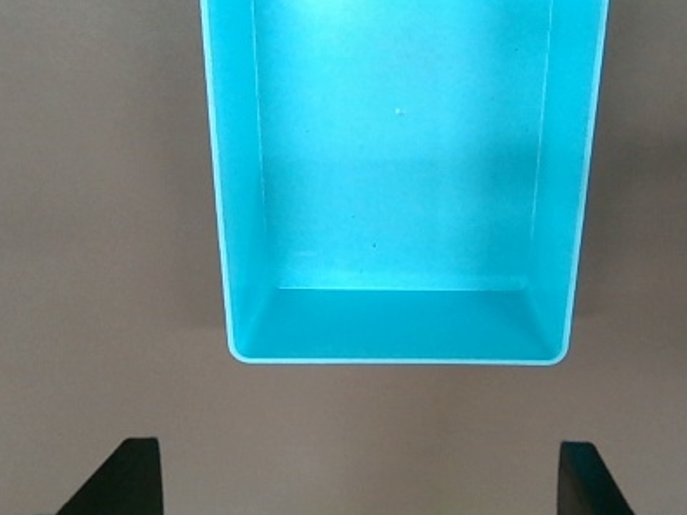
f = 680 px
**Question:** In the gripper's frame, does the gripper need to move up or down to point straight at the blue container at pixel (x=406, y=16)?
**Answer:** Up

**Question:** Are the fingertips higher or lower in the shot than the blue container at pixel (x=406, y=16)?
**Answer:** Lower

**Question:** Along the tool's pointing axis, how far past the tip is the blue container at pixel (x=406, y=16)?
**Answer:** 349 mm

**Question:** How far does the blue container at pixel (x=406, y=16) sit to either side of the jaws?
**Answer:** Right 13 mm

